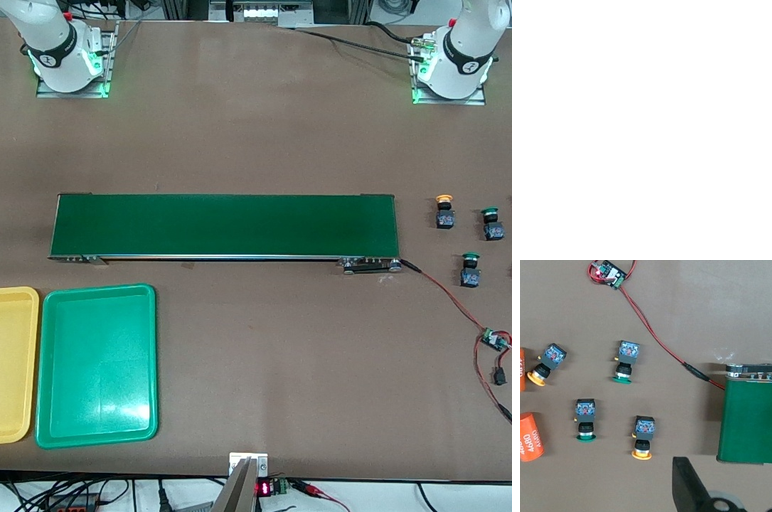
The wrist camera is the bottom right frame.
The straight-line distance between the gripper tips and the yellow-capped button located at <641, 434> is 16.5 in.
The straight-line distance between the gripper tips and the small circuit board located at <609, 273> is 16.9 in.
